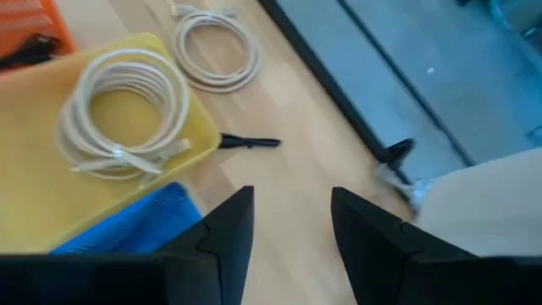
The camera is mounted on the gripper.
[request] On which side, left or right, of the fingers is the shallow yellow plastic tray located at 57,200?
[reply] From the hand's current position, the shallow yellow plastic tray located at 57,200 is to the left.
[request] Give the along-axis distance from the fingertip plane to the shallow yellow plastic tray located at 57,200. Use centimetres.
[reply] For the fingertips to be even with the shallow yellow plastic tray located at 57,200, the arm must advance 19.7 centimetres.
